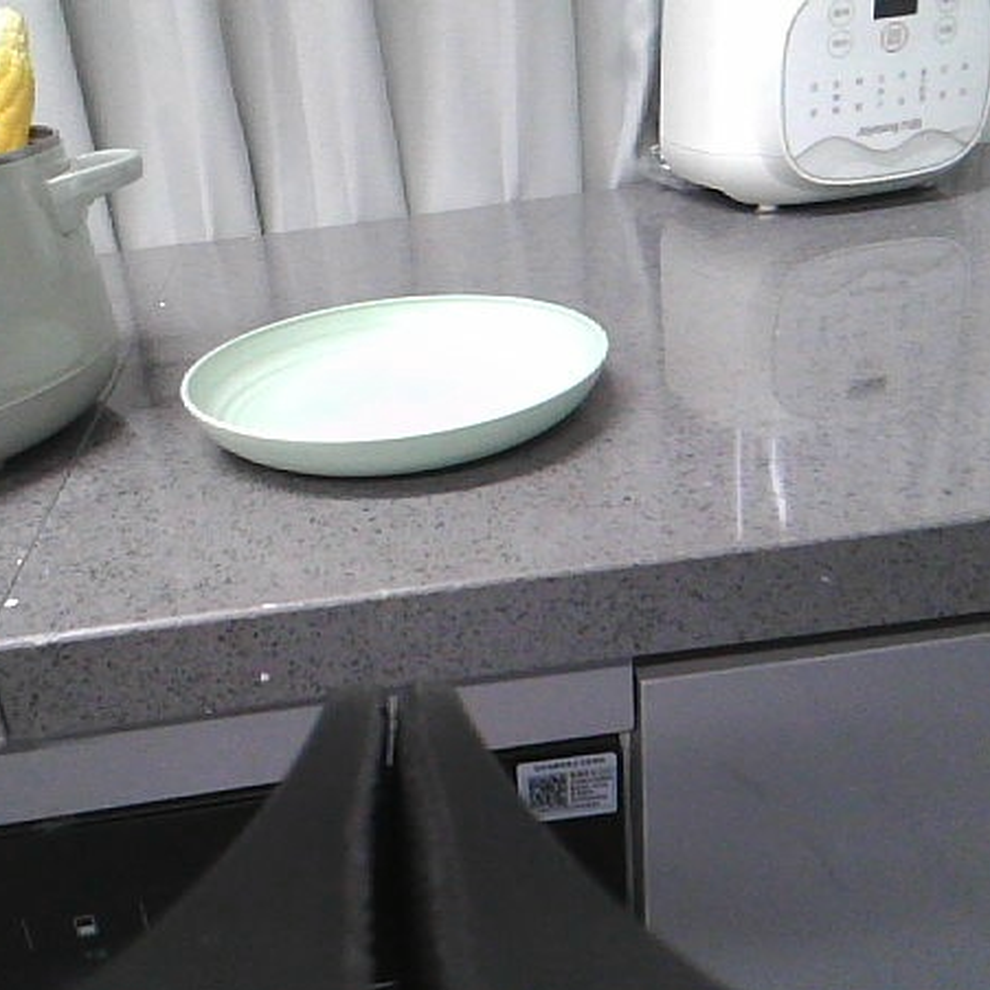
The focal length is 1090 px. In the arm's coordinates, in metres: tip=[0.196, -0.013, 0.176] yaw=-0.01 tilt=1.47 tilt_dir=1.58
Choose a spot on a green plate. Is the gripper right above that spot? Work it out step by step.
Green plate: at (398, 385)
Spot straight below the gripper: below the image
Gap right in the image ≈ -0.004 m
Gap up in the image ≈ 0.413 m
Image right, in the arm's axes = (cos(yaw), sin(yaw)) = (cos(-0.01), sin(-0.01)) = (1.000, -0.010)
Image up, in the arm's axes = (-sin(yaw), cos(yaw)) = (0.010, 1.000)
Move = gap right · image right + gap up · image up = -0.004 · (1.000, -0.010) + 0.413 · (0.010, 1.000) = (0.000, 0.413) m
Target = tip + move = (0.196, -0.013) + (0.000, 0.413) = (0.196, 0.400) m
Length of the move = √(0.000² + 0.413²) = 0.413 m
Lined up (within 0.02 m)? 0.413 ≥ 0.02, so no
